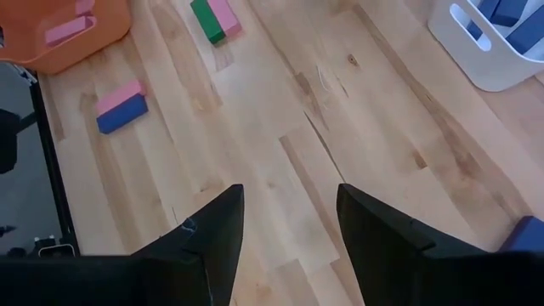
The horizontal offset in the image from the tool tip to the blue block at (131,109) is 21.1 cm to the left.
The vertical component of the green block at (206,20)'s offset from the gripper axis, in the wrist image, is 9.2 cm up.
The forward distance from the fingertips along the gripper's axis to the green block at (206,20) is 33.6 cm.
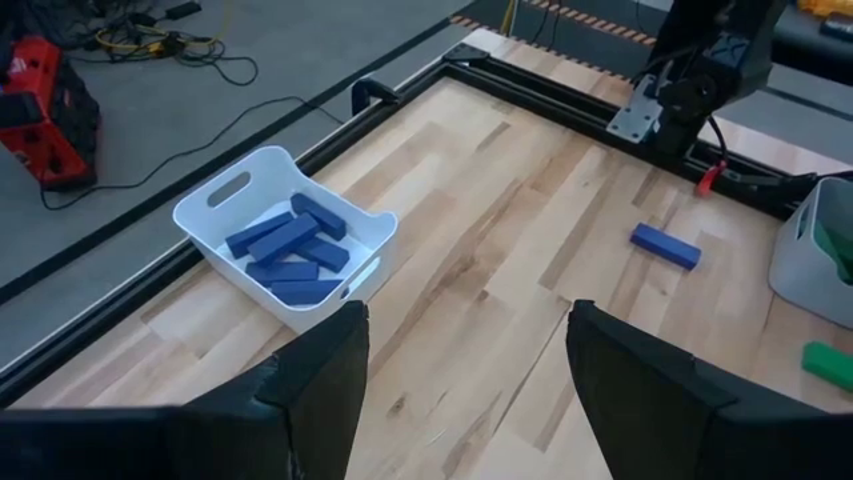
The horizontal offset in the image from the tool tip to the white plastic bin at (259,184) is 20.7 cm to the left.
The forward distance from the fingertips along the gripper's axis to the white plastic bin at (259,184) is 38.7 cm.
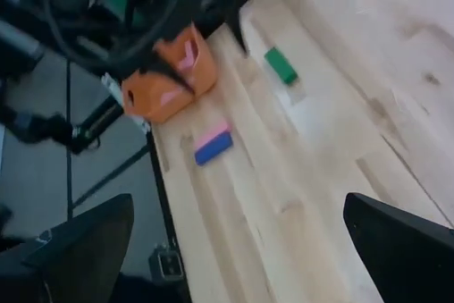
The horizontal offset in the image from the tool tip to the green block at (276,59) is 8.7 cm to the right.
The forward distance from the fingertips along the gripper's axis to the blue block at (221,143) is 39.1 cm.
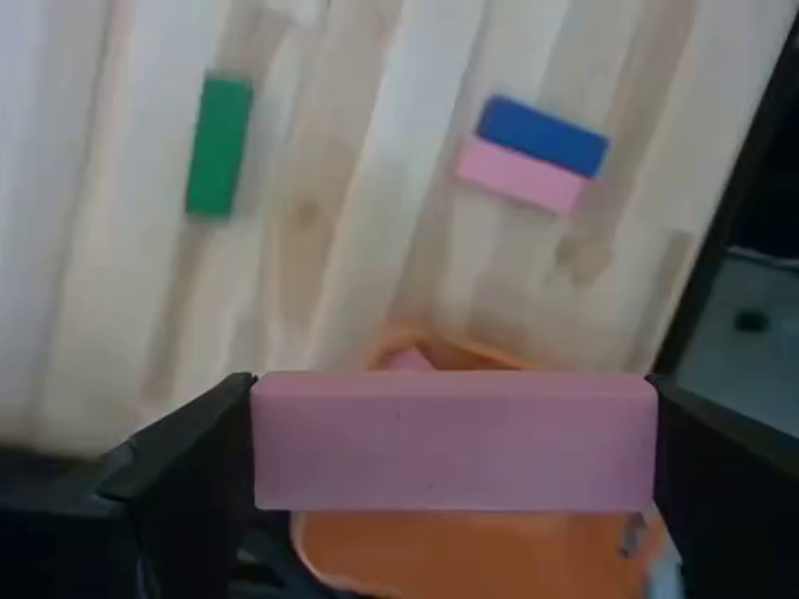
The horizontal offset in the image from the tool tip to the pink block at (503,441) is 0.8 cm to the right.
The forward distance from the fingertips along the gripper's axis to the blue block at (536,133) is 22.5 cm.
